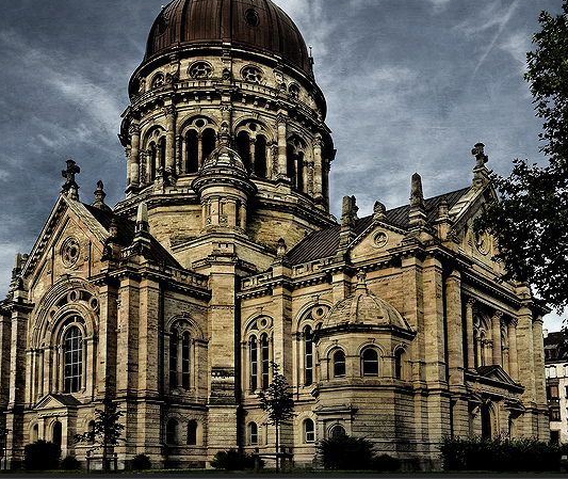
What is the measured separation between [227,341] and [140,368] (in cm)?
582

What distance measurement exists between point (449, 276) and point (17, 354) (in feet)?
86.8

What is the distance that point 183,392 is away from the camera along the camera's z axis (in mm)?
43848

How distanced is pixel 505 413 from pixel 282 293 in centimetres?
1413

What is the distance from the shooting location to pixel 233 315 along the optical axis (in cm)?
4600

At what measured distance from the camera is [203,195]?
51.5m

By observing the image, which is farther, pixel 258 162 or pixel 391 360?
pixel 258 162

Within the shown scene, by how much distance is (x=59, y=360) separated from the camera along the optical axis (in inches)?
1816

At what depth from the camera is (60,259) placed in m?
47.7

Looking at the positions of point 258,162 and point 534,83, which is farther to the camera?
point 258,162

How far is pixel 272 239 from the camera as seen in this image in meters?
53.8

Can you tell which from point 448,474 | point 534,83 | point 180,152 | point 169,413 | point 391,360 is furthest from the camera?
point 180,152

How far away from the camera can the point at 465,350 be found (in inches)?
1600

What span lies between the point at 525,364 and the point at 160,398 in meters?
21.2

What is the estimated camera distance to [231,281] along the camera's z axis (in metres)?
46.7

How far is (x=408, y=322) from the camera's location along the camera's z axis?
3777cm

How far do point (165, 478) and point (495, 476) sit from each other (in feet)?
19.6

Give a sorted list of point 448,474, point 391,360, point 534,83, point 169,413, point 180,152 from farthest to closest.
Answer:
point 180,152 > point 169,413 > point 391,360 > point 534,83 > point 448,474

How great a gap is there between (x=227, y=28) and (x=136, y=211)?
16.1 metres

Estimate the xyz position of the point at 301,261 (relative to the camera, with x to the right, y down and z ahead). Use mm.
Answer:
(1054, 1372, 47379)

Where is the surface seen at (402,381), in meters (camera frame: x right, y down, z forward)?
(5.62, 6.73, 36.42)

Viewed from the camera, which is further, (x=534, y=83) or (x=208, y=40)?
(x=208, y=40)

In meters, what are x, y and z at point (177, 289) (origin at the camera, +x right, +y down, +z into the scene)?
(-6.10, 2.87, 44.54)
